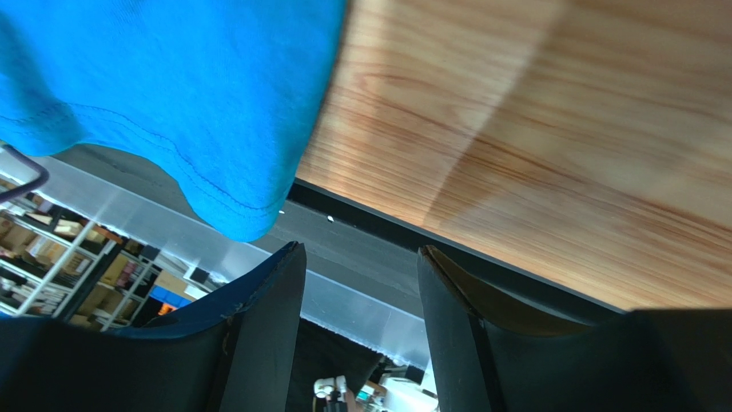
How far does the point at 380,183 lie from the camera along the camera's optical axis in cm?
14.0

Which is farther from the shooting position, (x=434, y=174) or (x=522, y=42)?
(x=434, y=174)

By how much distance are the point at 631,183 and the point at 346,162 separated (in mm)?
86

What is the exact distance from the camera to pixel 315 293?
38.1 centimetres

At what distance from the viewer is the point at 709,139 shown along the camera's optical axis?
7.0 cm

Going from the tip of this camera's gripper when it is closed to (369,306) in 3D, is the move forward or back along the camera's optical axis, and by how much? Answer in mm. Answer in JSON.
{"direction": "forward", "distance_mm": 173}

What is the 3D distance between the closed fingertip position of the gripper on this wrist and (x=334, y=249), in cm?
8.0

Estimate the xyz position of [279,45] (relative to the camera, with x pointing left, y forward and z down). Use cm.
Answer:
(2.0, 9.1, -3.9)

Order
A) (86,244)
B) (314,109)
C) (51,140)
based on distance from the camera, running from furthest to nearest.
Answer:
(86,244) > (51,140) > (314,109)

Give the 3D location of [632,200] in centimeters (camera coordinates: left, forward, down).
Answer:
(-6.9, 9.3, -0.1)

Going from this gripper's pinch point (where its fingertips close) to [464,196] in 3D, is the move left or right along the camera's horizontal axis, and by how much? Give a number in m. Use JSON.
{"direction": "right", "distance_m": 0.035}

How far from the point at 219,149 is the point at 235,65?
0.143 feet

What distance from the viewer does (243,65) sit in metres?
0.100

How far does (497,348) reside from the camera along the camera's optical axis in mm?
61

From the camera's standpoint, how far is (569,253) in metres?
0.127

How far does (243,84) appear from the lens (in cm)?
10.6

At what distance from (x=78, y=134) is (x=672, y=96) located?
211 mm

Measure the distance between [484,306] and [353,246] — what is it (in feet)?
0.432

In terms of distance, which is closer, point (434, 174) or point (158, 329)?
point (158, 329)

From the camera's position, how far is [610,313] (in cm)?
15.7

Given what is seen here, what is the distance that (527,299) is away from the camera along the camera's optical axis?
0.173m

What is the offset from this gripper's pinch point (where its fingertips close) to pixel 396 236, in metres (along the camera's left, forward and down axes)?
(-0.018, 0.030, -0.002)

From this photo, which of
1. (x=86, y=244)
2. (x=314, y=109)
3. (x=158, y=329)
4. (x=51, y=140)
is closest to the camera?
(x=158, y=329)

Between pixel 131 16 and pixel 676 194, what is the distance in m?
0.149

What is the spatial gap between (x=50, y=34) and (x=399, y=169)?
0.412 feet

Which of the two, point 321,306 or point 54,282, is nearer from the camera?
point 321,306

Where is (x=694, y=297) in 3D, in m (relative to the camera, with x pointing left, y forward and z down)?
(-0.109, 0.119, 0.030)
